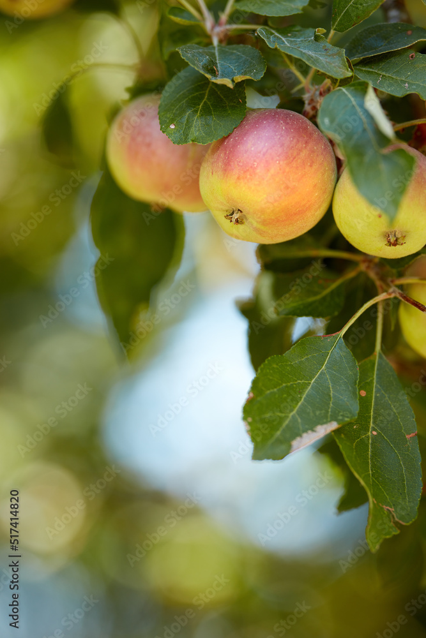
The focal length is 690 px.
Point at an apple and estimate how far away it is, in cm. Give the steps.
Position in the image: (269, 177)
Opposite edges: (219, 224), (319, 131)
Span in pixels = √((319 − 219)² + (224 − 131)²) = 137 px
Real span ≈ 6.2 cm
Distance from the camera = focal length × real span ÷ span in pixels = 690 × 6.2 ÷ 137 = 31.2 cm
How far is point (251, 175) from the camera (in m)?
0.31
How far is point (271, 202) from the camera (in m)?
0.31
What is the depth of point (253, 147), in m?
0.31
